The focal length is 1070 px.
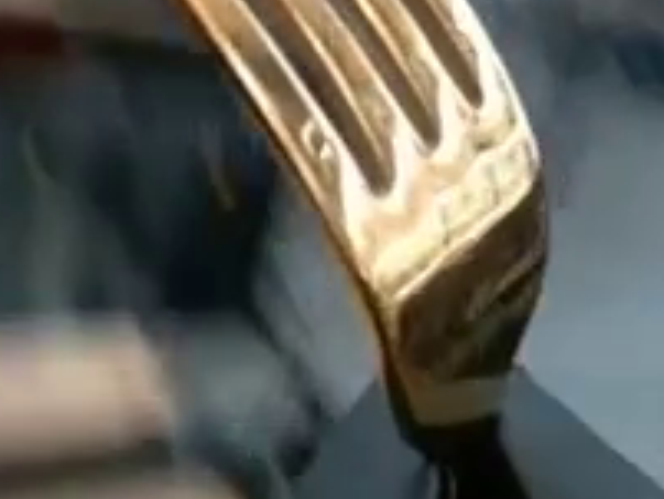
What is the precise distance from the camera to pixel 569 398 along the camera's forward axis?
122.38 inches

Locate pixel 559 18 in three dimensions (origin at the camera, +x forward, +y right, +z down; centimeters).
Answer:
(404.4, 86.8, -88.3)

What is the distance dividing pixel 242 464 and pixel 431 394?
642 mm

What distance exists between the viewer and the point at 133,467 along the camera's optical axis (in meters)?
0.692

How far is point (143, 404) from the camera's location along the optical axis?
2.552 ft

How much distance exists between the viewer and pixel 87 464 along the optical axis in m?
0.679

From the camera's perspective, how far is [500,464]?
8.3 centimetres

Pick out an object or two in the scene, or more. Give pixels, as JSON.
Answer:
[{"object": "fork", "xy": [338, 61]}]

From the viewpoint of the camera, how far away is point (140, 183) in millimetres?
2524

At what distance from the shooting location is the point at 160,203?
2554mm

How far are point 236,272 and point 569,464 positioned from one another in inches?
102.97

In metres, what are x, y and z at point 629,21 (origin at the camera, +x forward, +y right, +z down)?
(4.117, 1.154, -0.886)

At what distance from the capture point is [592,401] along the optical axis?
10.226ft
